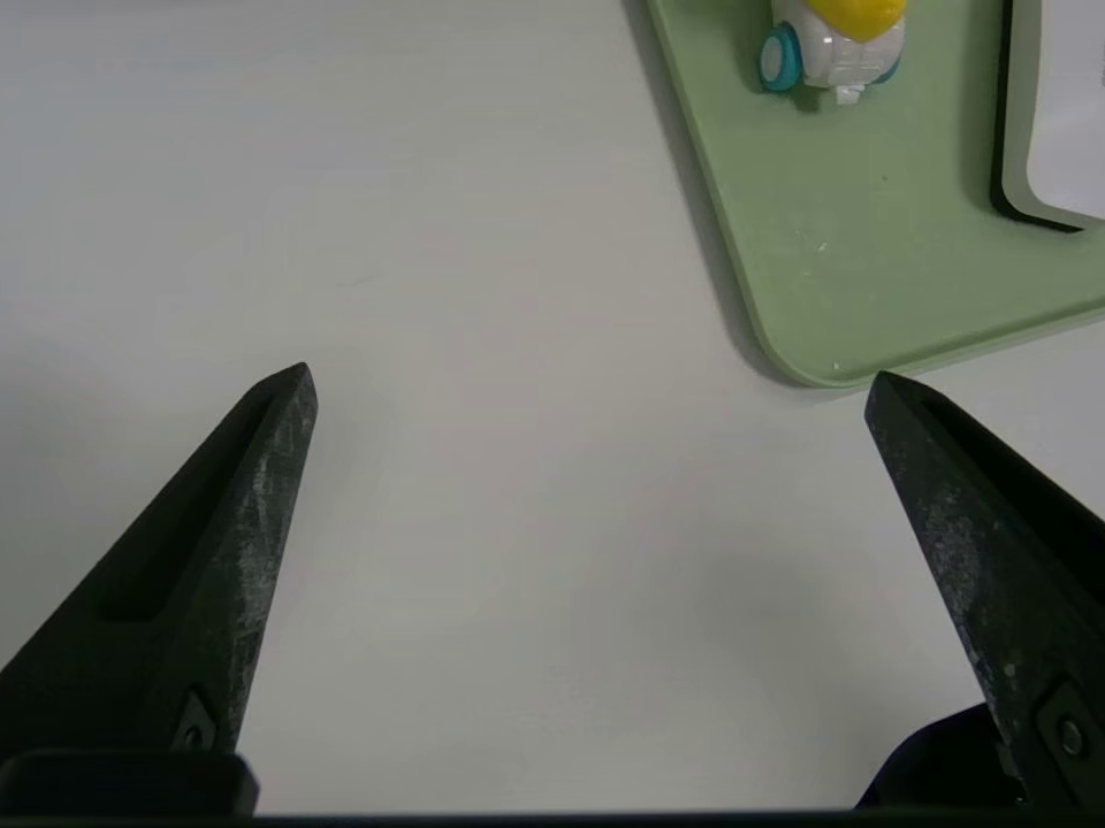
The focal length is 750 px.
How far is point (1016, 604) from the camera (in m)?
0.084
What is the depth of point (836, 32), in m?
0.300
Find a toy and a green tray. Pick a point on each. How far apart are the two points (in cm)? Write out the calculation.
Toy: pixel (837, 38), depth ≈ 30.1 cm
Green tray: pixel (898, 280), depth ≈ 32.4 cm
Difference across the image ≈ 10.1 cm
Depth difference = 32.4 - 30.1 = 2.3 cm
Total distance = sqrt(difference across the image^2 + depth difference^2) = sqrt(10.1^2 + 2.3^2) = 10.4 cm
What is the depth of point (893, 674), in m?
0.299
